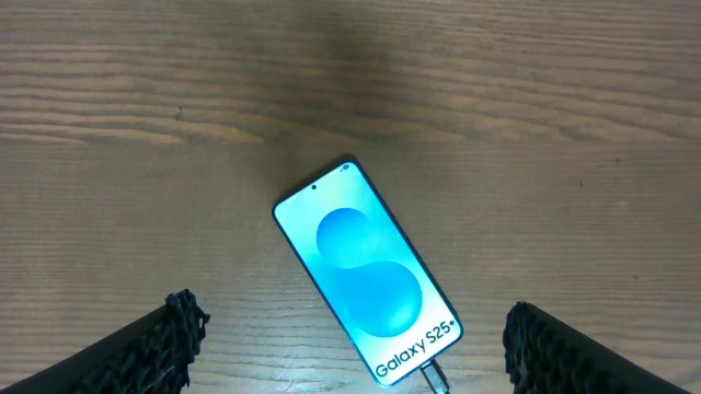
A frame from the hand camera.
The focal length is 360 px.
Prompt: distance left right from fingers to the phone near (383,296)? Roughly is fine. Reply in plain English.
Response: 2cm right to line up with the phone.

Prompt: fingertips to the phone, forward component along the tool axis only? Roughly is fine. Reply in plain English.
Response: It's 13cm.

